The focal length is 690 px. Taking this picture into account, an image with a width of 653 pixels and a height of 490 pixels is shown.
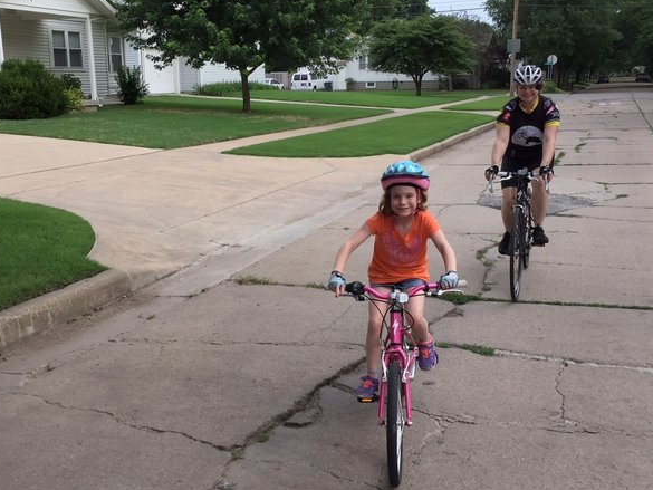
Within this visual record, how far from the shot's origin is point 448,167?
567 inches

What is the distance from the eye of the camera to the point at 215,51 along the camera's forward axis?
21.7 meters

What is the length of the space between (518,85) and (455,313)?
225cm

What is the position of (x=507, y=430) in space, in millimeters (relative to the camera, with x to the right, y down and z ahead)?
(975, 1000, 3790)

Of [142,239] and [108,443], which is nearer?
[108,443]

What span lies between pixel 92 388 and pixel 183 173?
8.29 meters

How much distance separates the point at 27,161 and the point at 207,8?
37.2 feet

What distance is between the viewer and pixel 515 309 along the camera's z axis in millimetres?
5732

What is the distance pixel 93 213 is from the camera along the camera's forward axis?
9.01m

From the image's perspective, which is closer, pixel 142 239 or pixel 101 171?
pixel 142 239

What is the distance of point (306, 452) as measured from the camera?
3.58m

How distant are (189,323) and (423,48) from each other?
163ft

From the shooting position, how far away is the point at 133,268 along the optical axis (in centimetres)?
685

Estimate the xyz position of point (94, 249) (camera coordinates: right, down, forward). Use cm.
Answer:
(-246, 5, 727)

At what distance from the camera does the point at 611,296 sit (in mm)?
5990

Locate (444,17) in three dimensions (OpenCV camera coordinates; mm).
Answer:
(9031, -17415, 53254)

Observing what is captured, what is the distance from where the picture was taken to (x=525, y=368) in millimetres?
4574

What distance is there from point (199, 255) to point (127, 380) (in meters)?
3.22

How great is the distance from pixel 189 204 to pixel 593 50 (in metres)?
68.6

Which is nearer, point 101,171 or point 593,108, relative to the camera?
point 101,171

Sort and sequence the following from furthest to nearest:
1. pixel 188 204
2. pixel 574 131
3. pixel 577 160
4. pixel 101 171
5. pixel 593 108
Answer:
pixel 593 108 > pixel 574 131 > pixel 577 160 > pixel 101 171 > pixel 188 204

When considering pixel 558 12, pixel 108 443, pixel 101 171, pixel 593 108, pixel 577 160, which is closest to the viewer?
pixel 108 443

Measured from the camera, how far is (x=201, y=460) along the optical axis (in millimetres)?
3507
